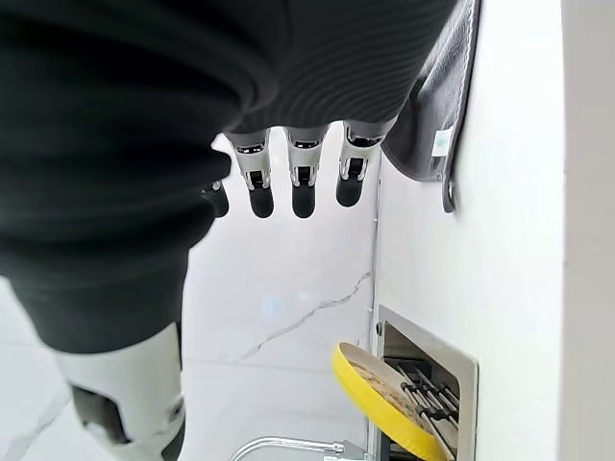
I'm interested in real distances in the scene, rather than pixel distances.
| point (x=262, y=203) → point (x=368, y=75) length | 11.1 centimetres |
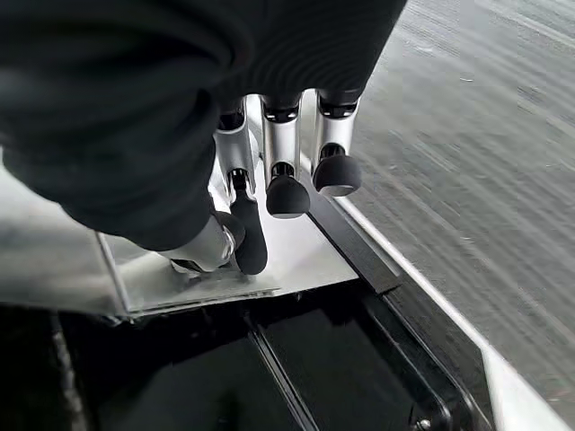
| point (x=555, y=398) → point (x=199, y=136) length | 22.5 centimetres |
